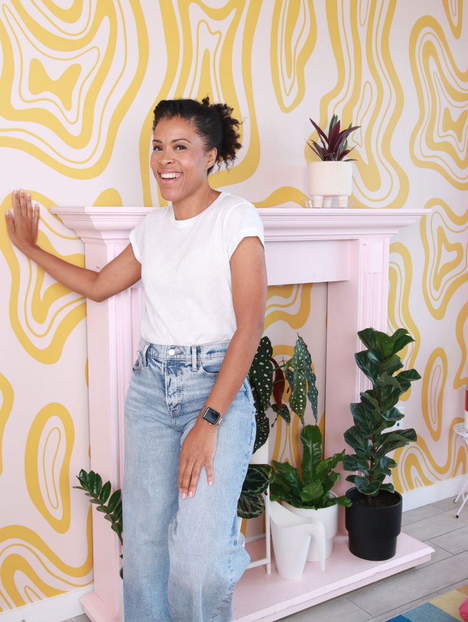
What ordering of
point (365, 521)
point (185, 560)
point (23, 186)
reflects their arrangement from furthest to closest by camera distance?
point (365, 521) > point (23, 186) > point (185, 560)

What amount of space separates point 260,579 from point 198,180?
4.50 ft

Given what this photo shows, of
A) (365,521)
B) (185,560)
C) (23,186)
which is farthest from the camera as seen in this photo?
(365,521)

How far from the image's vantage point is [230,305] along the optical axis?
1.69 meters

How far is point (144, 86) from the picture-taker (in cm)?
216

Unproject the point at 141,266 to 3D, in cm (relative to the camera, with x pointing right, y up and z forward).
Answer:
(-25, 12, 189)

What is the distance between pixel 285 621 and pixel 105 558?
596 millimetres

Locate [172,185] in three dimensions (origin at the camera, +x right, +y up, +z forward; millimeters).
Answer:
(-148, 304, 1701)

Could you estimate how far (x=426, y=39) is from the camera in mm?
2840

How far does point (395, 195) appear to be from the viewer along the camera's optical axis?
2.83 m

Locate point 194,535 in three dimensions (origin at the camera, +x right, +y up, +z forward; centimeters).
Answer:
(-9, -50, 157)

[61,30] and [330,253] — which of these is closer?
[61,30]

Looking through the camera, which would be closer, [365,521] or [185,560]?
[185,560]

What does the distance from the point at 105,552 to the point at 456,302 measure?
6.11 ft

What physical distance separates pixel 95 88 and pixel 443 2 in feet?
5.30

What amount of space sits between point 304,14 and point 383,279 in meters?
0.98

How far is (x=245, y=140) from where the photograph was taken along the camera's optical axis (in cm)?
239

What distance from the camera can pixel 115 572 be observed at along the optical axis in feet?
6.87

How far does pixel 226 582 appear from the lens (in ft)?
5.24

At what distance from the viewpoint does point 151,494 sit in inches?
67.6

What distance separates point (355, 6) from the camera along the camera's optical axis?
2613 mm

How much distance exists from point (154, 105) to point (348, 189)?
0.71 m
